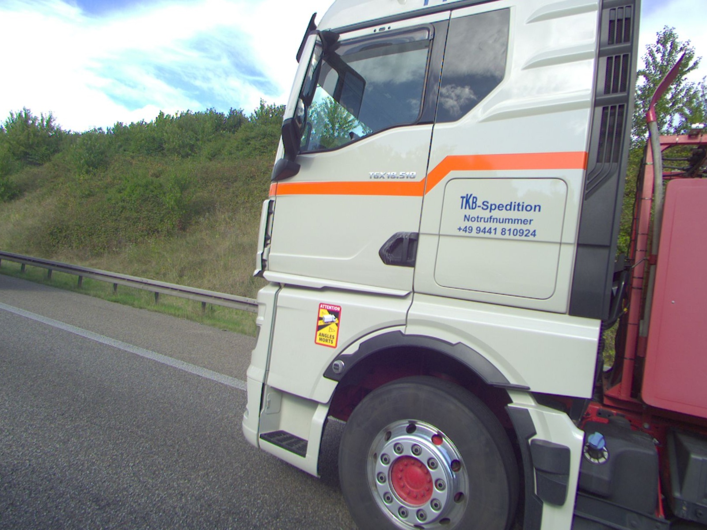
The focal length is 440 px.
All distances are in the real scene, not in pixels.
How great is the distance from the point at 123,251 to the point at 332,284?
61.5ft

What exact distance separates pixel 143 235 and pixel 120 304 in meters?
11.0

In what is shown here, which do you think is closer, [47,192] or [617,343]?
[617,343]

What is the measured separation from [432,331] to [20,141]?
57909mm

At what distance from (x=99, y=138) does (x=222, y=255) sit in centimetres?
2521

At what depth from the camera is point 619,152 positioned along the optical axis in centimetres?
204

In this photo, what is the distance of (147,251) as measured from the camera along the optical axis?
1951 centimetres

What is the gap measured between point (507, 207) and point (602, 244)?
1.50 feet

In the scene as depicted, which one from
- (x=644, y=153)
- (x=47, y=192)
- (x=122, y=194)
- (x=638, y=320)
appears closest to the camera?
(x=644, y=153)

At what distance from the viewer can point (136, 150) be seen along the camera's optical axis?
131 feet

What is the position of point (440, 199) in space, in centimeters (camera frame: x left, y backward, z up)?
(-47, -239, 34)

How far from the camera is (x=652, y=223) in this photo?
248 centimetres

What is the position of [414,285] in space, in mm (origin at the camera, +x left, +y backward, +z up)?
(-339, -2442, -113)

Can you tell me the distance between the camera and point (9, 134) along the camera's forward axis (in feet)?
152

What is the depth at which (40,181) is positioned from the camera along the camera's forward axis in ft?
121

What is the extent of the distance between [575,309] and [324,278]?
4.64 ft

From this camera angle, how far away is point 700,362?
79.4 inches

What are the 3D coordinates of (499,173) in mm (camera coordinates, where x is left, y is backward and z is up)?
(-745, -2253, 448)

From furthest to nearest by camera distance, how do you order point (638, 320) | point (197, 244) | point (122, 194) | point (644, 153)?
point (122, 194) > point (197, 244) > point (638, 320) > point (644, 153)

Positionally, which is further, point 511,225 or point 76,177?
point 76,177

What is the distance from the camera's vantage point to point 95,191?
3000 cm

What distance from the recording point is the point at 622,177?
1.98 metres

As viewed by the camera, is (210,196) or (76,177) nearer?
(210,196)
